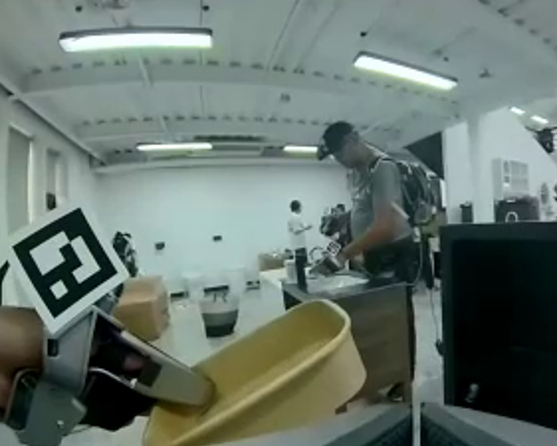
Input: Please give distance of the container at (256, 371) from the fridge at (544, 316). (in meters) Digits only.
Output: 0.8
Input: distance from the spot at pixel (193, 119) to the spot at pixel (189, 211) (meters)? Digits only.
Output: 1.7
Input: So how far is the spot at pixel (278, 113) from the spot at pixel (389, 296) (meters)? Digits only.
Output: 4.0
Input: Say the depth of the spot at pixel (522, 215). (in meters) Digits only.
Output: 3.0
